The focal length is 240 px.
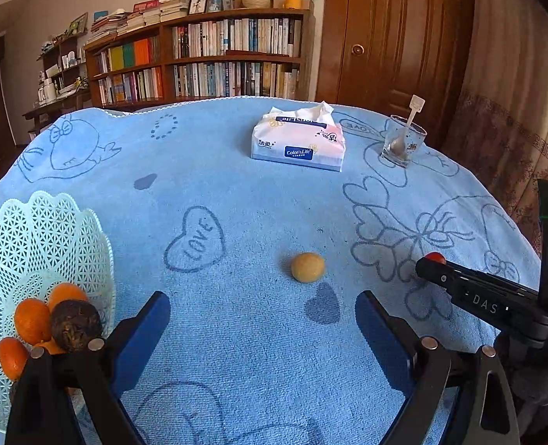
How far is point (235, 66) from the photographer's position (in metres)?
1.084

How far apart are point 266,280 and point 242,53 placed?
1.253 m

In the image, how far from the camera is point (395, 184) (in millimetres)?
319

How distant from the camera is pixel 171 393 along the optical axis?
0.118 m

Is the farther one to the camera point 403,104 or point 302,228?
point 403,104

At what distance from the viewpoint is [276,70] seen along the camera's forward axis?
104.6cm

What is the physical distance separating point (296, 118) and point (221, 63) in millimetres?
1095

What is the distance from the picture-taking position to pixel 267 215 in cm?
25.0

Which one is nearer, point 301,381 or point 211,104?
point 301,381

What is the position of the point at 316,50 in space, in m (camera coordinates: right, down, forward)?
(0.245, -0.948, 1.064)

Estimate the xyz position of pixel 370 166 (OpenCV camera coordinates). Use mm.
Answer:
(151, -86, 344)

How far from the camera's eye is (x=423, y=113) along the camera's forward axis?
1097 millimetres

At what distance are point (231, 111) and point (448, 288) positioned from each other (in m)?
0.434

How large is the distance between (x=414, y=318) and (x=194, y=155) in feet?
1.099

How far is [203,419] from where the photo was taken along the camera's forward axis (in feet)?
0.359

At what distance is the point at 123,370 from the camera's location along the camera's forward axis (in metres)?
0.057

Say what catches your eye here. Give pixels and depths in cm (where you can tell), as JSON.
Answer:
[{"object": "wooden door", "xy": [392, 35]}, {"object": "spoon", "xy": [402, 144], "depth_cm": 34.7}, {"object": "tomato", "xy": [436, 256], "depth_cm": 19.0}, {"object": "tissue pack", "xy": [298, 142], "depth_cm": 30.2}, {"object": "pale green lattice basket", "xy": [26, 238]}, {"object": "small tan round fruit", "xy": [307, 268], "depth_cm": 18.8}]

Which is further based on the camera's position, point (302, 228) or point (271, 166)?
point (271, 166)
